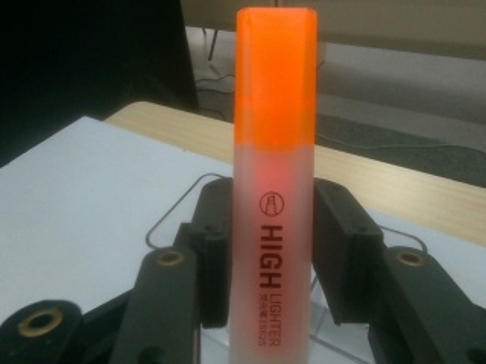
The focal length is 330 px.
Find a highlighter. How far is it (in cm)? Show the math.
Location: (275, 29)
Edges: (234, 185), (311, 187)
Size in the image = √((311 − 234)² + (187 − 185)²) = 77 px
Actual size ≈ 2.0 cm
Distance = focal length × actual size ÷ size in the image = 330 × 2.0 ÷ 77 = 8.6 cm
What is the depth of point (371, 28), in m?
1.33
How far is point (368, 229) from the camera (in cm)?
6.7
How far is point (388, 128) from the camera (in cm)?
155.5
